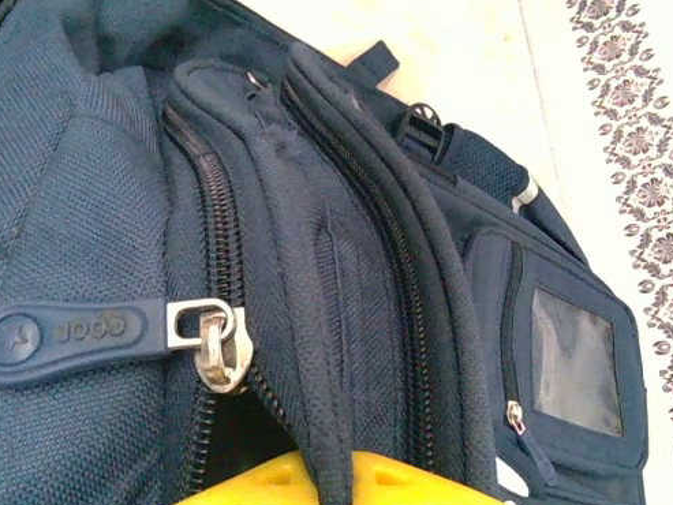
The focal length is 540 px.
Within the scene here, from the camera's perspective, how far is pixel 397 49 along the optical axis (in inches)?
17.61

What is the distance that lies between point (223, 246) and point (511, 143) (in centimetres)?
46.8

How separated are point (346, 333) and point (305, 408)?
0.041 metres

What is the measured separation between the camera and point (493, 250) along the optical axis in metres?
0.294

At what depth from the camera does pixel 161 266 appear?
0.109 m

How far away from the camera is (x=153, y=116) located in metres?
0.143

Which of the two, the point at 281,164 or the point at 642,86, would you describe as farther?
the point at 642,86

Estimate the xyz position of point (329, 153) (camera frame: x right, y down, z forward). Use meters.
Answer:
(-0.002, -0.027, 0.150)

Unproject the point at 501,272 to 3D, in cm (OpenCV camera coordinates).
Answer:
(9.0, 1.1, 29.4)

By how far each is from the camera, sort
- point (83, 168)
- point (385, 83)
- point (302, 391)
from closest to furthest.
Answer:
point (302, 391)
point (83, 168)
point (385, 83)

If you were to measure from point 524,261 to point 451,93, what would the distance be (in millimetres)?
227

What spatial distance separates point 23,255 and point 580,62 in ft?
2.165

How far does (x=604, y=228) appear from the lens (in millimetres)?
562

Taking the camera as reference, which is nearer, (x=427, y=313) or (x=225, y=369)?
(x=225, y=369)

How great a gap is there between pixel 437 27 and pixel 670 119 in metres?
0.249

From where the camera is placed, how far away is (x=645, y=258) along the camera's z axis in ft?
1.723

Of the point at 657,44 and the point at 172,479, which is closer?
the point at 172,479

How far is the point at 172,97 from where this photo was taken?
149 millimetres

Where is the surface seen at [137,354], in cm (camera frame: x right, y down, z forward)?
(-3.6, 1.8, 9.5)

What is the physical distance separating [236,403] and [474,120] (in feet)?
1.453

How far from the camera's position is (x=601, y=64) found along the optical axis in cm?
60.6

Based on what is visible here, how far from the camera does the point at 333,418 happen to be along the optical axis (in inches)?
3.32

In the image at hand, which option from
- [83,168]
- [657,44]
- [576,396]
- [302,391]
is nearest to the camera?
[302,391]
